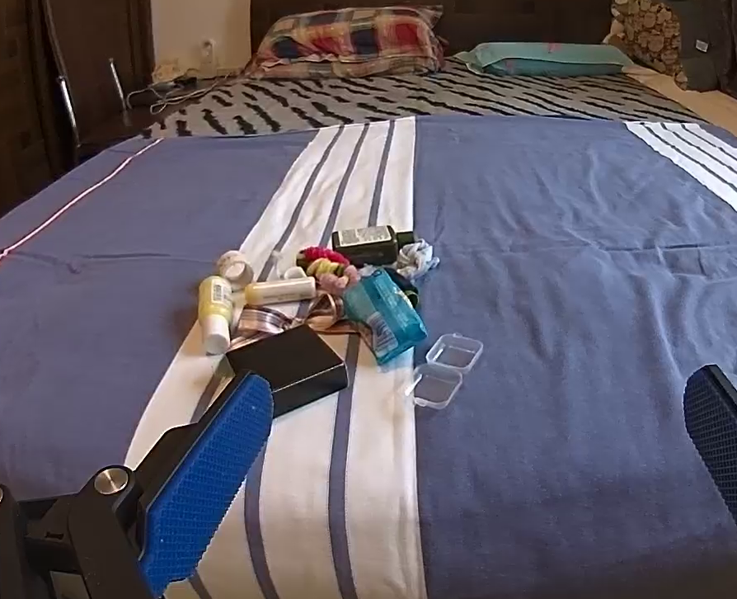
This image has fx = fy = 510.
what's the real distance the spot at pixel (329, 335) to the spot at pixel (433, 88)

107.3 centimetres

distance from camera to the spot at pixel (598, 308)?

38.5 centimetres

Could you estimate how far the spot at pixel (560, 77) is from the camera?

143.8 centimetres

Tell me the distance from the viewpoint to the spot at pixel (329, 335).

40.9 centimetres

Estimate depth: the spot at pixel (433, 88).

128.1 centimetres

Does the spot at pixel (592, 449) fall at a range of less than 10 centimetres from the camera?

no

